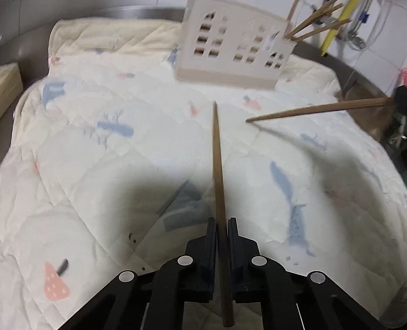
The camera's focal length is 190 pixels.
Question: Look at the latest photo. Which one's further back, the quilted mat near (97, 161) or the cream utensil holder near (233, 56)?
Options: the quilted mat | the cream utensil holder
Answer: the cream utensil holder

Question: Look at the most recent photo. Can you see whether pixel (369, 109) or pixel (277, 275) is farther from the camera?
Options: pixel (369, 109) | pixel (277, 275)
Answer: pixel (369, 109)

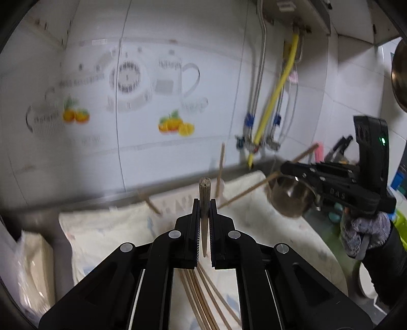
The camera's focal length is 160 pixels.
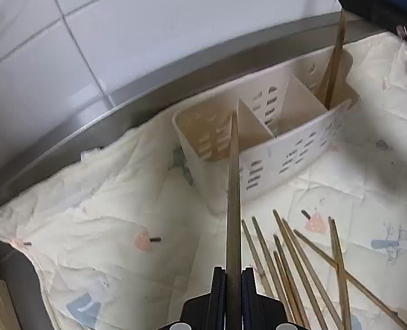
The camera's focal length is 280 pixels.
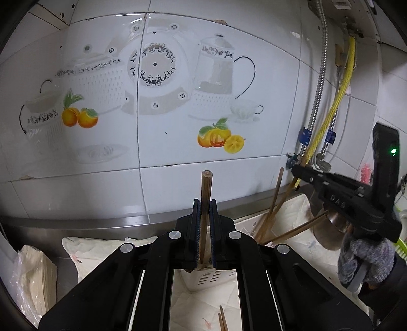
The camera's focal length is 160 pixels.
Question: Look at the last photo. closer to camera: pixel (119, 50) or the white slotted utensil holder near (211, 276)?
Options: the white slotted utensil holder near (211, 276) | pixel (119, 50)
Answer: pixel (119, 50)

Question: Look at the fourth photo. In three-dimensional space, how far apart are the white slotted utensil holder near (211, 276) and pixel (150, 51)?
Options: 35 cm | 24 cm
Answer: 35 cm

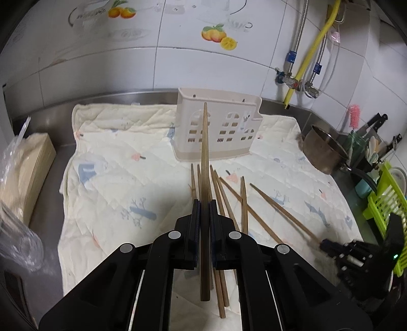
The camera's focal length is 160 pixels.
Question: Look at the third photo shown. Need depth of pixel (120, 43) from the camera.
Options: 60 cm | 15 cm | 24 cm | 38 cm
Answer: 24 cm

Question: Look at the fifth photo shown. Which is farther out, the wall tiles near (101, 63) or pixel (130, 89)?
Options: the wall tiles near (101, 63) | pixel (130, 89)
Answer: pixel (130, 89)

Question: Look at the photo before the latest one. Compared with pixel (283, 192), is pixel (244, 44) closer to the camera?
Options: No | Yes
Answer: Yes

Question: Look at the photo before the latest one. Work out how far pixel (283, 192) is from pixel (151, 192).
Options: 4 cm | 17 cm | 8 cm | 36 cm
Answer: 36 cm

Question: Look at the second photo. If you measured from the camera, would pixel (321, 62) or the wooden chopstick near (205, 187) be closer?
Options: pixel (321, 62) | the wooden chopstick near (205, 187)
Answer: the wooden chopstick near (205, 187)

